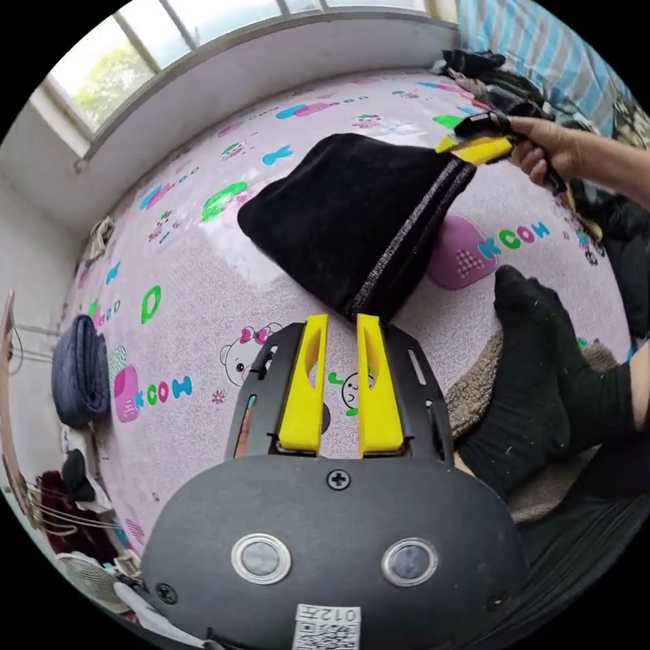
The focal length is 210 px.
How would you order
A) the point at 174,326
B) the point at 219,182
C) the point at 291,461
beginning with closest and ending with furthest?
the point at 291,461
the point at 174,326
the point at 219,182

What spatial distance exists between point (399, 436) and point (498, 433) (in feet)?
0.697

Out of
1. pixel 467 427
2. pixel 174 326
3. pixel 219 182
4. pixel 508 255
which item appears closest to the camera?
pixel 467 427

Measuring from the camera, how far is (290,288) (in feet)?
1.177

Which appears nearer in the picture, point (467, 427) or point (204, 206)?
point (467, 427)

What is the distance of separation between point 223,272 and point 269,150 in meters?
0.500

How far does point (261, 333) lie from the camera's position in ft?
1.137

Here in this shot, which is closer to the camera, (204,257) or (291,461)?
(291,461)

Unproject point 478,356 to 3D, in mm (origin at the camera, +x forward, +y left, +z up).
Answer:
(261, -228, -47)

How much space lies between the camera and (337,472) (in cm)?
5.0

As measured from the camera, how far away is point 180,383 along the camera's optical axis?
362 mm

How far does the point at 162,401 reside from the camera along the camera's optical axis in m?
0.363

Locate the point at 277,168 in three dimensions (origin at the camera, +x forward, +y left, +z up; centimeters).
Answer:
(50.1, 14.1, 44.8)

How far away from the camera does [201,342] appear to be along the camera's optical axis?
1.237 feet

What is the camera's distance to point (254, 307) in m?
0.366

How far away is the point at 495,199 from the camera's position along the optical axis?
329 mm

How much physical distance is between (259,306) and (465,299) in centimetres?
34.9

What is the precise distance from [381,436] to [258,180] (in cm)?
66.0

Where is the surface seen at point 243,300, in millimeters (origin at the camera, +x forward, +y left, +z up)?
(377, 154, 45)

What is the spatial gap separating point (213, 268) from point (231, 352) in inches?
8.21

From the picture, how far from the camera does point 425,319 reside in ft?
0.983

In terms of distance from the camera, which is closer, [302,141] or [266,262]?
[266,262]

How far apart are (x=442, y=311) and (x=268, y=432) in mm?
312
